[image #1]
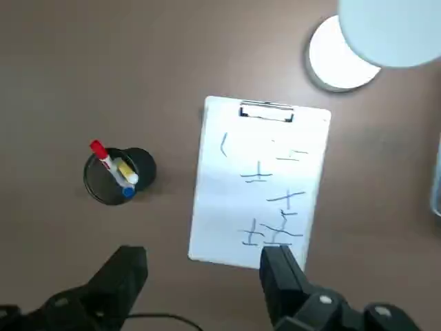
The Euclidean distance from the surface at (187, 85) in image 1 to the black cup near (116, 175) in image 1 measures 19.9 centimetres.
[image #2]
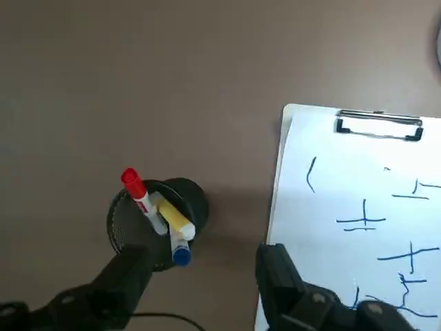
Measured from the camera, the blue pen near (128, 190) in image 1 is 38.1 centimetres away.
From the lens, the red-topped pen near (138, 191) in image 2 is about 23.2 centimetres away.
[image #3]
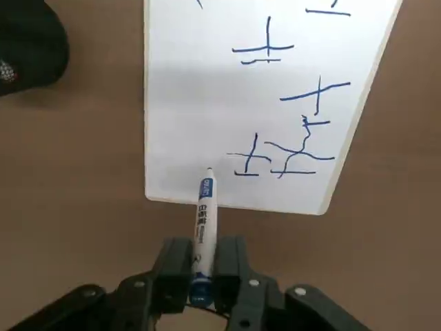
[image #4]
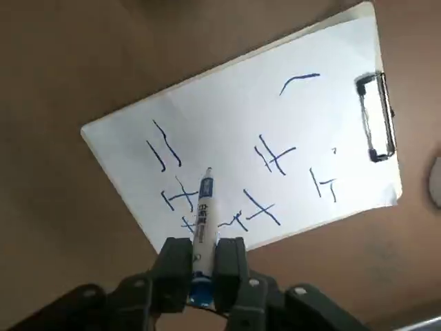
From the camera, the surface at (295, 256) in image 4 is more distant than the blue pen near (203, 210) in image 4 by 18.1 centimetres.
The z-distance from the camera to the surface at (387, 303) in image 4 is 39.0 centimetres.
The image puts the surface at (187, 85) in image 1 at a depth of 47.7 centimetres.
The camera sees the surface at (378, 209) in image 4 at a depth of 32.6 centimetres.
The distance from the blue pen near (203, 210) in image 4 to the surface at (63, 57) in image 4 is 20.8 centimetres.
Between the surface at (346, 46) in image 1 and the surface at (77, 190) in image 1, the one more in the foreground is the surface at (346, 46) in image 1.
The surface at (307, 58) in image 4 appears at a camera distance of 25.4 centimetres.
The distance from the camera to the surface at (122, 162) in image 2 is 35.7 centimetres.
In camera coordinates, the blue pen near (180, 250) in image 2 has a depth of 21.6 centimetres.
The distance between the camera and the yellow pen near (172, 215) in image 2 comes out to 24.9 centimetres.
